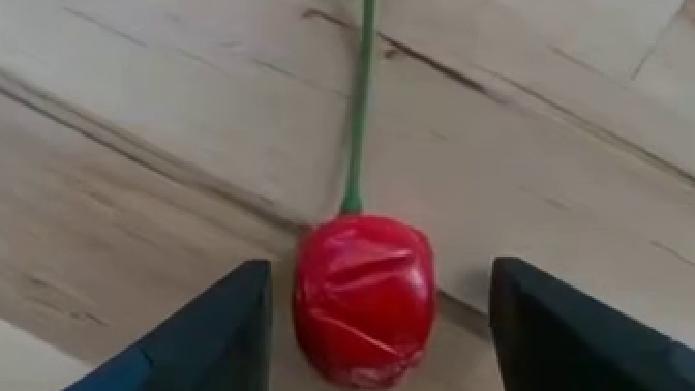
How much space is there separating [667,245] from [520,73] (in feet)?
0.123

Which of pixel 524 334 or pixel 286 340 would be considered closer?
pixel 524 334

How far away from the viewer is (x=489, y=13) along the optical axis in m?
0.102

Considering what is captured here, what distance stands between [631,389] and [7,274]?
0.325 ft

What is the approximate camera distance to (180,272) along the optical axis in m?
0.114

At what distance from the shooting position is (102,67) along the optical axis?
10.5 cm

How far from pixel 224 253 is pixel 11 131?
40mm

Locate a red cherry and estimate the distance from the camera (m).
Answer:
(363, 301), 0.101 m

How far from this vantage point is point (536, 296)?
0.089 metres

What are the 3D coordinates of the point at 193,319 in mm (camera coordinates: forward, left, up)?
(82, 19, -15)

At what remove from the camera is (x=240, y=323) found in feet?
0.267

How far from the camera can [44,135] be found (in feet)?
0.355

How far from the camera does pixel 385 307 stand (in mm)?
101

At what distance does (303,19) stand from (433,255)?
1.66 inches

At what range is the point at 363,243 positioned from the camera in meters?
0.101

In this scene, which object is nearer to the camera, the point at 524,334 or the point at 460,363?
the point at 524,334

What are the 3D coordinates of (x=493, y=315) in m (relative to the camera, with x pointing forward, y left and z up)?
(0.106, -0.023, -0.019)
